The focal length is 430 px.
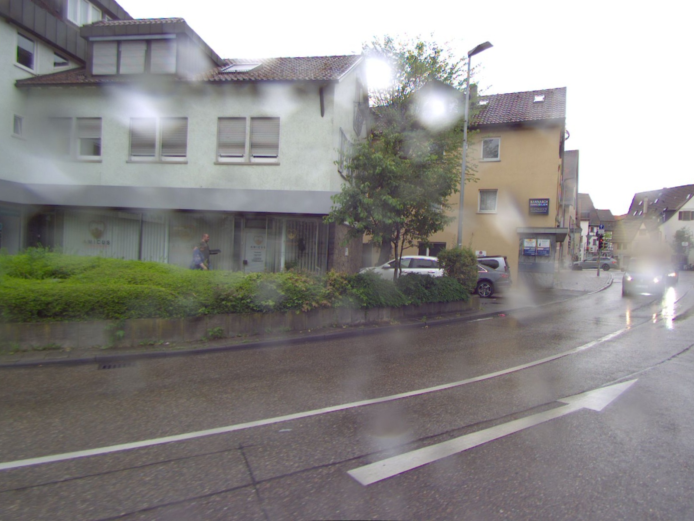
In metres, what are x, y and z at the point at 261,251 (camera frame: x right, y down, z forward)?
(-2.96, -0.30, 14.99)

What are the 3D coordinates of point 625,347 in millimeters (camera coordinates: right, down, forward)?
(5112, 1535, 7689)

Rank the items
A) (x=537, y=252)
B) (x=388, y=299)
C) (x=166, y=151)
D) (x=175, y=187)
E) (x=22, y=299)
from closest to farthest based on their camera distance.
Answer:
1. (x=22, y=299)
2. (x=388, y=299)
3. (x=175, y=187)
4. (x=166, y=151)
5. (x=537, y=252)

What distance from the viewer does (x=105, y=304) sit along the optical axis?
24.2ft

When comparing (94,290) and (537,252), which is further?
(537,252)

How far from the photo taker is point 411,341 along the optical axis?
1087cm

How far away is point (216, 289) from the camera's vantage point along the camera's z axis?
827 centimetres

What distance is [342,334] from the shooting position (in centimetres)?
945

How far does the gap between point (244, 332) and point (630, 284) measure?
21.0 meters

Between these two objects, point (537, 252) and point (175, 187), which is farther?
point (537, 252)

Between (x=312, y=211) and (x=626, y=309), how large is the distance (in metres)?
17.9

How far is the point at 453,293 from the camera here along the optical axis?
1215 cm

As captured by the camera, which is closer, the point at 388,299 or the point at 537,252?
the point at 388,299

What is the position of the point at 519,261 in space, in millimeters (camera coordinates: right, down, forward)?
(9447, 40, 23107)

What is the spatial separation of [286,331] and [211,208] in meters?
7.48

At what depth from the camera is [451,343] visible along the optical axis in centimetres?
1214

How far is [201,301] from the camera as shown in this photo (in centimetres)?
813

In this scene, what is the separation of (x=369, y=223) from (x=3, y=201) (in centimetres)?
1404

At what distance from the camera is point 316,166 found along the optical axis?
45.3 feet

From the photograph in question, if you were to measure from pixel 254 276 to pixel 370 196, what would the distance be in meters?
3.32

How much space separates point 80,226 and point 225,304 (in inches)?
409

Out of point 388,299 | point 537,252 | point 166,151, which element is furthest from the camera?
point 537,252

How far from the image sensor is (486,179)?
78.6 ft
